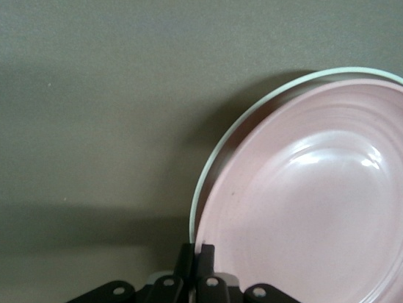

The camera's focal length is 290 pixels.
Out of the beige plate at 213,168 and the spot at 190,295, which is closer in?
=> That's the spot at 190,295.
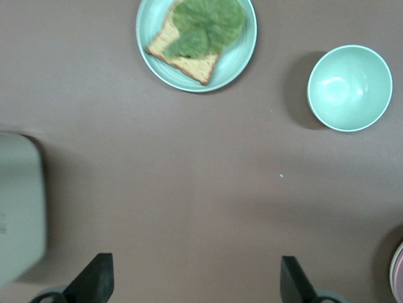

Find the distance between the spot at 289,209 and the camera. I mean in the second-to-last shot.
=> Its depth is about 199 millimeters.
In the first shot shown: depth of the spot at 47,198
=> Around 176 millimeters.
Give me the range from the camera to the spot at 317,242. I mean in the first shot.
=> About 203 millimeters from the camera.
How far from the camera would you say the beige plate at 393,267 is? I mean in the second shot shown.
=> That's 485 millimeters.
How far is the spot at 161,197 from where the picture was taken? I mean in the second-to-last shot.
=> Around 189 millimeters.
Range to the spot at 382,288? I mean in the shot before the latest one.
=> The depth is 208 millimeters.
